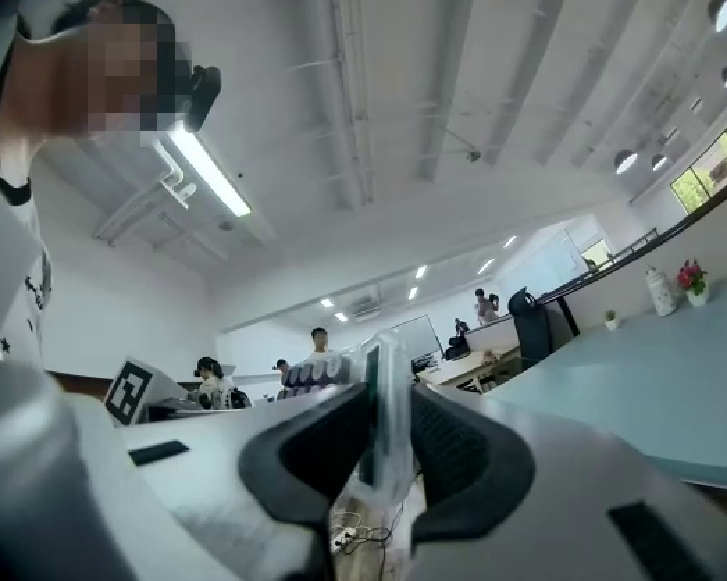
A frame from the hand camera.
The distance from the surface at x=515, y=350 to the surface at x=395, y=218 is 2.44 metres.
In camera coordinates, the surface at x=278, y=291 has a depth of 2.95 metres.
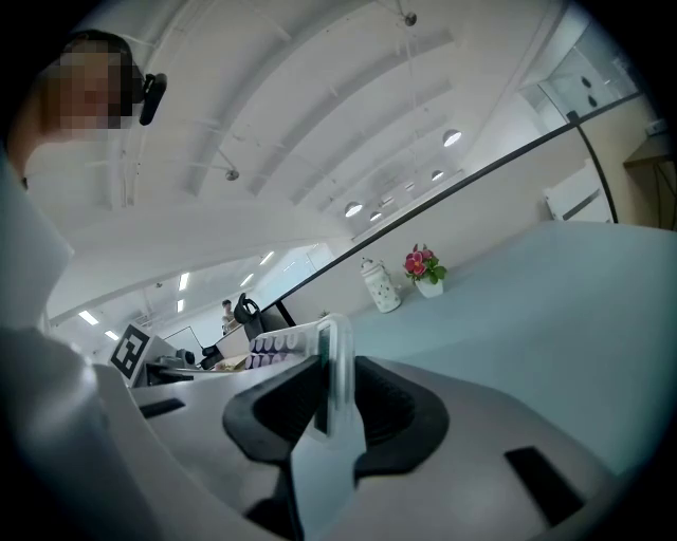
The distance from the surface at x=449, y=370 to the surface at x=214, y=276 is 5.44 metres.
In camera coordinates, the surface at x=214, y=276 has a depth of 4.04 metres.
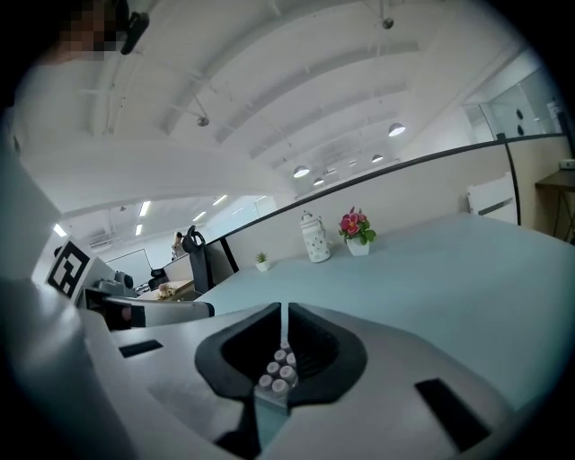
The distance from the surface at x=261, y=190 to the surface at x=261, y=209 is 1.23 metres.
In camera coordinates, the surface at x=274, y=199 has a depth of 5.28 metres.
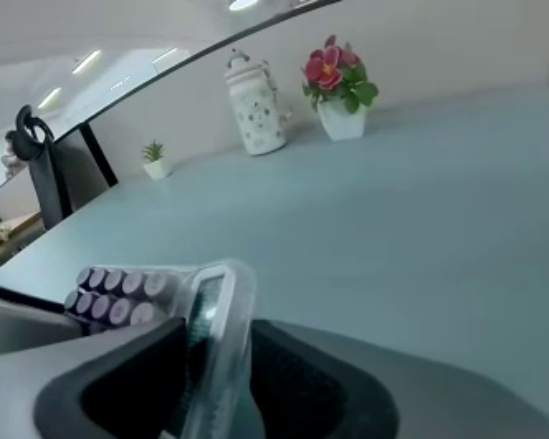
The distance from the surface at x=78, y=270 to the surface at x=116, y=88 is 5.76 metres.
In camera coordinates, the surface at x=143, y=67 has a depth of 4.12 metres.
